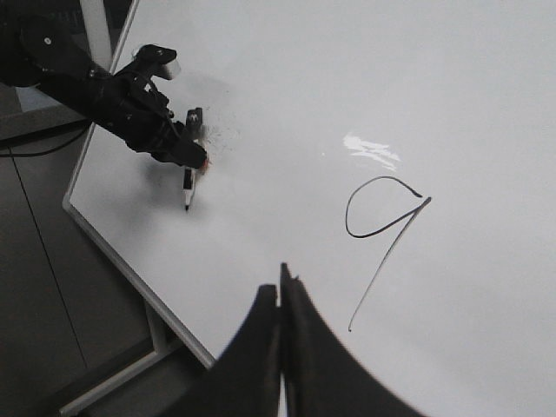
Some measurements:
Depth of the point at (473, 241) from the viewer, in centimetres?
37.3 cm
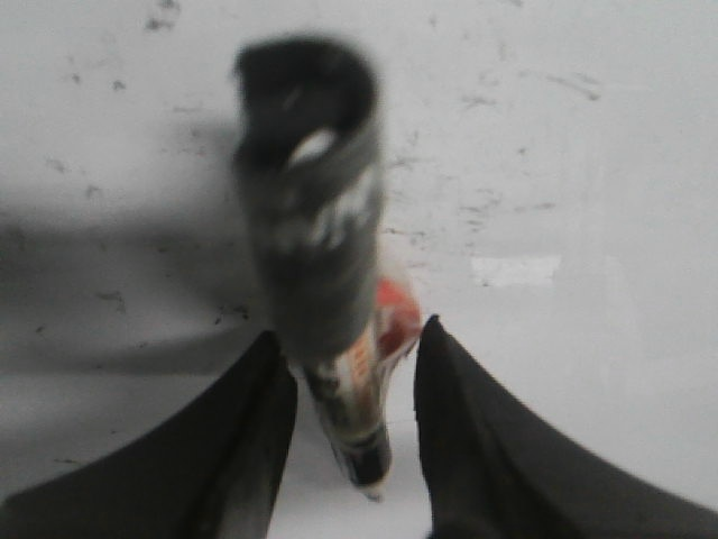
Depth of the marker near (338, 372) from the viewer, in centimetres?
10.7 cm
